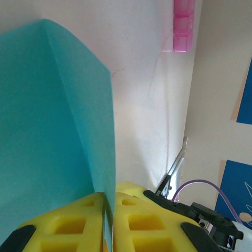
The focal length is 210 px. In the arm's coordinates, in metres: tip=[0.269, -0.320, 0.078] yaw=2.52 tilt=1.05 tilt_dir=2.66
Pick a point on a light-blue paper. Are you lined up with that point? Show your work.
Light-blue paper: pixel (15, 131)
Spot straight below the gripper: (19, 168)
Offset right in the picture ≈ 0.001 m
Offset up in the picture ≈ 0.023 m
Picture right, in the arm's axes = (cos(yaw), sin(yaw)) = (cos(2.52), sin(2.52)) = (-0.813, 0.582)
Picture up, in the arm's axes = (-sin(yaw), cos(yaw)) = (-0.582, -0.813)
Move = offset right × picture right + offset up × picture up = 0.001 × (-0.813, 0.582) + 0.023 × (-0.582, -0.813) = (-0.014, -0.018) m
Goal = tip + move = (0.269, -0.320) + (-0.014, -0.018) = (0.255, -0.338) m
Length of the move = √((-0.014)² + (-0.018)²) = 0.023 m
Lined up (within 0.02 m)? 0.023 ≥ 0.02, so no
